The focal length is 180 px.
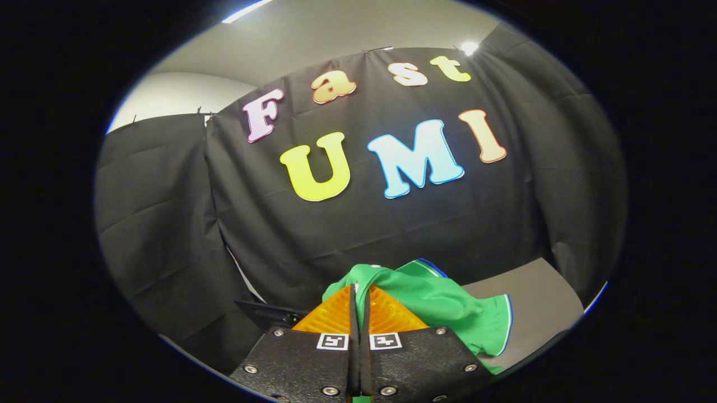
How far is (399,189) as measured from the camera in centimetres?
75.8

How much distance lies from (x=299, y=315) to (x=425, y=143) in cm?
80.4

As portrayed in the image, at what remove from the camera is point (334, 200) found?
2.644ft

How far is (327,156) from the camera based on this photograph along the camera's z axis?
791mm

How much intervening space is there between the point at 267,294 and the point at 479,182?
4.057ft

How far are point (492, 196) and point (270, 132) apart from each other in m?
1.12

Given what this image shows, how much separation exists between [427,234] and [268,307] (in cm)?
67.8

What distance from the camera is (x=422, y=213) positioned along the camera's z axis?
751 millimetres

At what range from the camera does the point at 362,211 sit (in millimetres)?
796

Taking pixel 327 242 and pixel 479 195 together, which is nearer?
pixel 479 195

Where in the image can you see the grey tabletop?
(537, 296)

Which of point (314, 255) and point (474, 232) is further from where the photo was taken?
point (314, 255)

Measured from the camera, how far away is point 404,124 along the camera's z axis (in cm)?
70.0

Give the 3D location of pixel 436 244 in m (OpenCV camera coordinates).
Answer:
(0.319, 0.183, 0.755)

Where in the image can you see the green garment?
(442, 308)

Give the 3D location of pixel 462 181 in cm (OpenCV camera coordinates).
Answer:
(41.5, -13.4, 68.4)

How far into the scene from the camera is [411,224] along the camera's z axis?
76.8 cm

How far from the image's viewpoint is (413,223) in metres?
0.77
